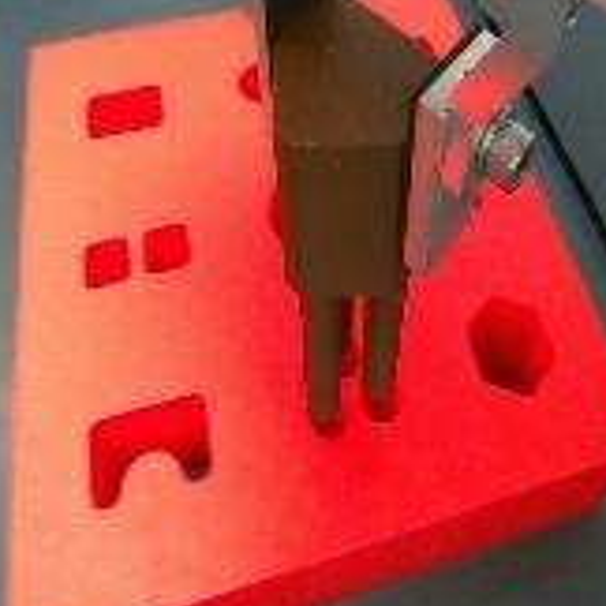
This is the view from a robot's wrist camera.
Prompt: Pixel (x=600, y=372) vs pixel (x=117, y=562), which is nearer the lens? Format: JSON
Response: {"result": "pixel (x=117, y=562)"}

Prompt: Please determine how far apart pixel (x=117, y=562) and pixel (x=338, y=510) are. Report lengths in inches. Format: JSON
Response: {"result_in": 2.9}

Prompt: What's the distance to pixel (x=54, y=521) from the camera position? Report lengths in inches. Format: JSON
Response: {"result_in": 7.8}

Prompt: Is the separation between pixel (x=338, y=510) and the camera under 16 in? Format: JSON
Response: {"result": true}

Prompt: What distance separates pixel (x=443, y=331) from the camera? Report lengths in inches. Format: JSON
Response: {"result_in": 9.2}

Prompt: In this photo, does pixel (x=129, y=562) lie less than 4 in from the point the shot was taken from? Format: JSON
Response: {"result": false}

Prompt: For this image, determine the depth of pixel (x=263, y=301). Report lengths in inches. Format: JSON
Response: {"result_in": 9.4}

